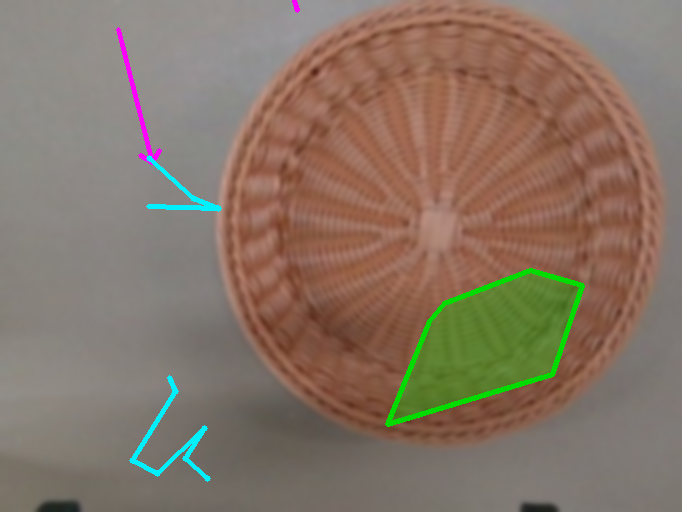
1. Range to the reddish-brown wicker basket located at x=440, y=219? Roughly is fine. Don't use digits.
fifty-three centimetres
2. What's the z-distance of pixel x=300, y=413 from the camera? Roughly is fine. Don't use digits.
fifty-six centimetres
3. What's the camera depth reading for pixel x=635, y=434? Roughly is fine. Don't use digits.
fifty-five centimetres
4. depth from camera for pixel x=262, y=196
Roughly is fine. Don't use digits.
fifty-one centimetres
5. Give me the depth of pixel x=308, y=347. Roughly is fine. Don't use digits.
fifty-two centimetres
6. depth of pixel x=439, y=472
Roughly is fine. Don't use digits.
fifty-seven centimetres
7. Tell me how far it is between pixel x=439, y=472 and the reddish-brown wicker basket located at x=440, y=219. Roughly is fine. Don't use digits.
twenty centimetres
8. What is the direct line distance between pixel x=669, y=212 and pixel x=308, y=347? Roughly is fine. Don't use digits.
twenty-eight centimetres
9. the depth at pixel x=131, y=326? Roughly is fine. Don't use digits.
fifty-six centimetres
